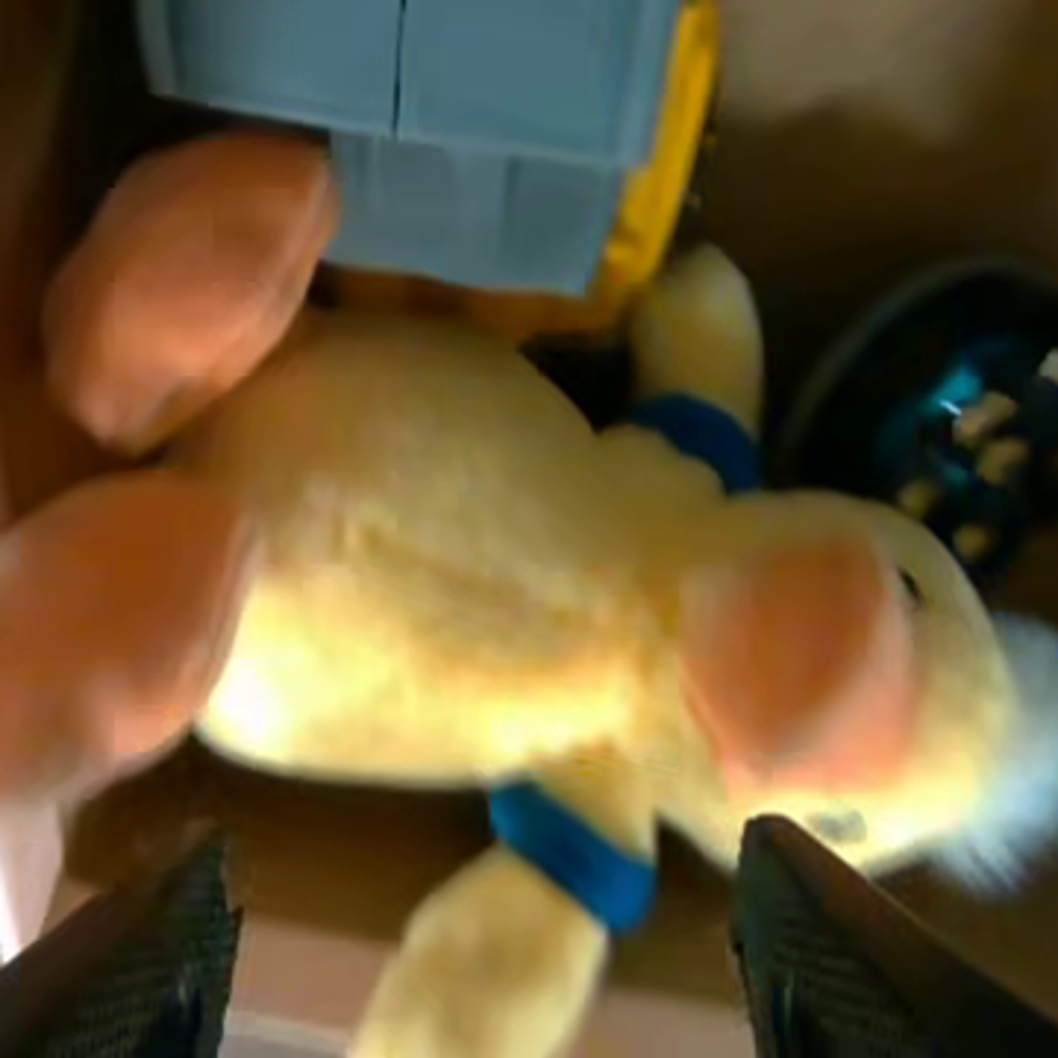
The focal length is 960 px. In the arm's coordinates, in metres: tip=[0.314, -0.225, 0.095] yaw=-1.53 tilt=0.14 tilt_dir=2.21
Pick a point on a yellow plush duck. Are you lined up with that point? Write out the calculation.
Yellow plush duck: pixel (421, 589)
Going straight down, the gripper lands at: (505, 736)
Error right in the picture: about -0.009 m
Error up in the picture: about 0.018 m
Picture right, in the arm's axes = (cos(yaw), sin(yaw)) = (cos(-1.53), sin(-1.53)) = (0.041, -0.999)
Picture up, in the arm's axes = (-sin(yaw), cos(yaw)) = (0.999, 0.041)
Move = error right * picture right + error up * picture up = -0.009 * (0.041, -0.999) + 0.018 * (0.999, 0.041) = (0.018, 0.010) m
New position = tip + move = (0.314, -0.225) + (0.018, 0.010) = (0.332, -0.215) m
Distance to move = sqrt(0.018^2 + 0.010^2) = 0.021 m
Lined up (within 0.02 m)? 0.021 >= 0.02, so no
